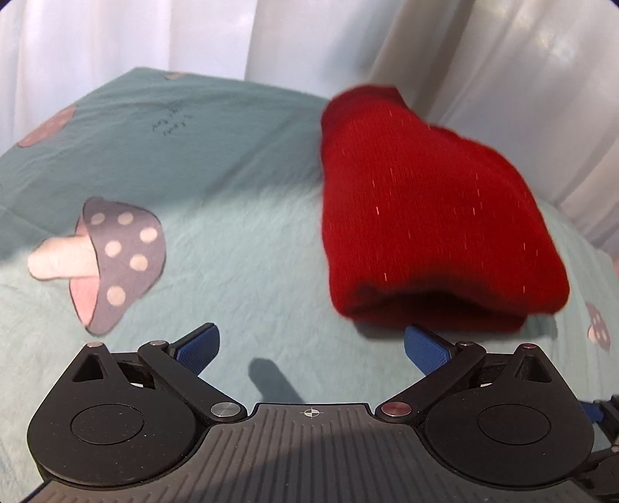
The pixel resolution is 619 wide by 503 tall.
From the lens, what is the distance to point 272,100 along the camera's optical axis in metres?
0.421

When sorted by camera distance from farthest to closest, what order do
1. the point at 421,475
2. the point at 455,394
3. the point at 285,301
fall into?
the point at 285,301, the point at 455,394, the point at 421,475

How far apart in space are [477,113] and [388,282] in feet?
1.625

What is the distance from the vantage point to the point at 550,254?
0.200 m

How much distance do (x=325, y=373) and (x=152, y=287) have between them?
14.2 cm

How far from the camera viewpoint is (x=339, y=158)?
9.15 inches

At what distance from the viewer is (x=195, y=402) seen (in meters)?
0.063

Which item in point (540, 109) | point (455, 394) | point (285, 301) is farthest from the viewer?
point (540, 109)

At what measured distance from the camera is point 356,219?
18.4 cm

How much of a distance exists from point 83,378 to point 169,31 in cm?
64.1

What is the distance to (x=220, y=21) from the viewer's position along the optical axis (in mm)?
392

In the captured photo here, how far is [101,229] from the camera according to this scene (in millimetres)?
217

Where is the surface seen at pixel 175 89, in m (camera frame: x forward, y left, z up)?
(0.405, 0.238, 0.293)

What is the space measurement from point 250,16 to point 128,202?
411 millimetres

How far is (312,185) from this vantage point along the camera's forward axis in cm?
30.7

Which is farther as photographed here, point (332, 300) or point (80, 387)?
point (332, 300)

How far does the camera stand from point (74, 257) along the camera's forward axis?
0.628 ft

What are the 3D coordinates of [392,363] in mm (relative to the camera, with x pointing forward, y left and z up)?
(203, -60, -78)

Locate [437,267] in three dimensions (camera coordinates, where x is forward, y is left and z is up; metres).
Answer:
(0.161, -0.073, -0.005)

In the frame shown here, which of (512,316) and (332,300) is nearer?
(332,300)

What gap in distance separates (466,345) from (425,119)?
0.528 meters

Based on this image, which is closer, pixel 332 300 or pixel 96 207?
pixel 332 300

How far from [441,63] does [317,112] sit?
0.814 feet
